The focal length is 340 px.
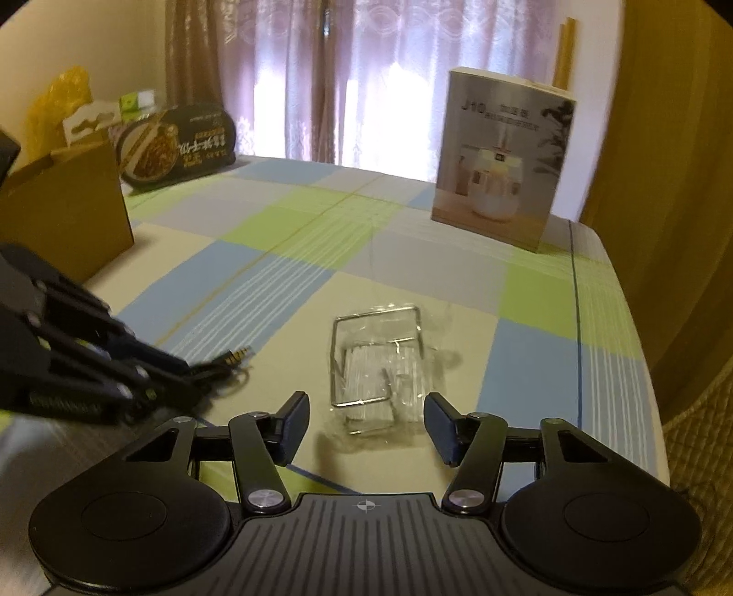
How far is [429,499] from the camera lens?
0.059m

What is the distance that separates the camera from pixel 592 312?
0.280 meters

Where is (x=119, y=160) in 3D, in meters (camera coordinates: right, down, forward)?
(-0.392, -0.249, 0.397)

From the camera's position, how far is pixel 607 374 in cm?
22.2

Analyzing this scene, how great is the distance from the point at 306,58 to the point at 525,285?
1.352 meters

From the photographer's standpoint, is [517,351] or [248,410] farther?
[517,351]

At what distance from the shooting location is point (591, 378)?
0.219 meters

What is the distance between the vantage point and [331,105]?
1.184m

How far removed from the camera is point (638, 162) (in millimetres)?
345

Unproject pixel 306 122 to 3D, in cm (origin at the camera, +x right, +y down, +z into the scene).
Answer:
(-25.3, -83.8, 128.8)

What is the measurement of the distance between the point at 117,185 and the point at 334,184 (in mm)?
297

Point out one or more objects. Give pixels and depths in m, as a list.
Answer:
- plastic packet (380,371): 0.220 m

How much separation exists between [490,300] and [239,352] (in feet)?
0.679

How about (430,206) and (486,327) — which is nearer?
(486,327)

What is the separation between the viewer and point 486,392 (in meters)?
0.211

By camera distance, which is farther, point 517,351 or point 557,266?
point 557,266

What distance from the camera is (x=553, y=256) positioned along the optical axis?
1.158ft

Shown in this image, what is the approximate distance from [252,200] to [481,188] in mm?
288
